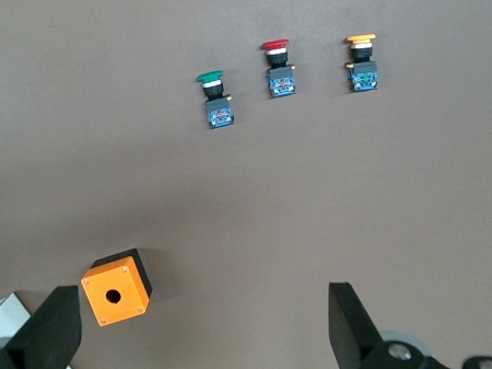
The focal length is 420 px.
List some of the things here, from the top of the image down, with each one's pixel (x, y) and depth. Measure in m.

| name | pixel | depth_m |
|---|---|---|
| small toy figure | [363, 76] | 0.596 |
| small toy figure | [281, 82] | 0.599 |
| small toy figure | [220, 114] | 0.606 |
| orange cube | [117, 287] | 0.606 |

